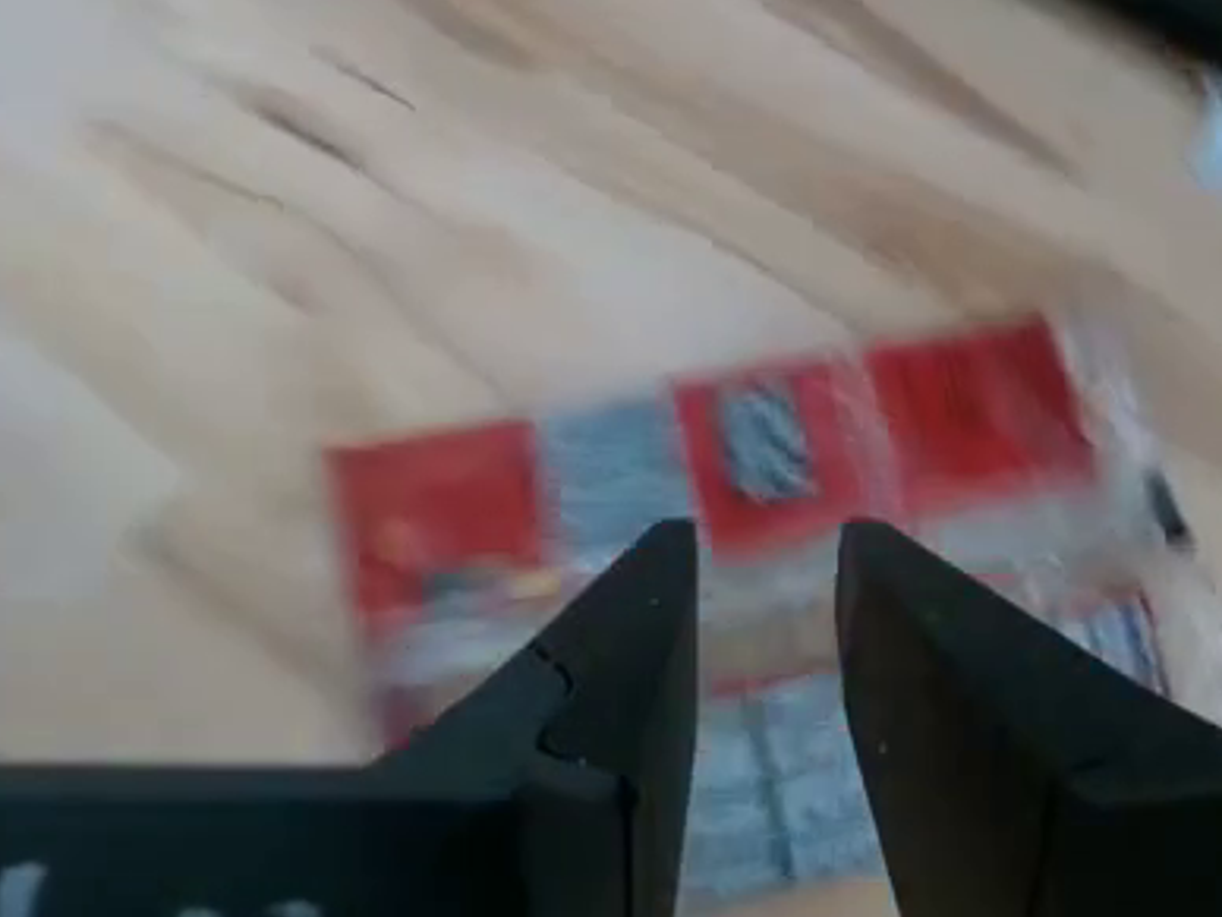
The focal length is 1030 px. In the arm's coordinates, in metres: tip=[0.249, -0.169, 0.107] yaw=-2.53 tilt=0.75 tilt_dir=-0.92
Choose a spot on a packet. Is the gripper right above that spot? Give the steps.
Packet: at (754, 499)
Spot straight below the gripper: (747, 677)
Error right in the image ≈ 0.003 m
Error up in the image ≈ 0.034 m
Image right, in the arm's axes = (cos(yaw), sin(yaw)) = (cos(-2.53), sin(-2.53)) = (-0.819, -0.574)
Image up, in the arm's axes = (-sin(yaw), cos(yaw)) = (0.574, -0.819)
Move = error right × image right + error up × image up = 0.003 × (-0.819, -0.574) + 0.034 × (0.574, -0.819) = (0.017, -0.030) m
Target = tip + move = (0.249, -0.169) + (0.017, -0.030) = (0.266, -0.199) m
Length of the move = √(0.017² + (-0.030)²) = 0.034 m
Lined up (within 0.02 m)? 0.034 ≥ 0.02, so no
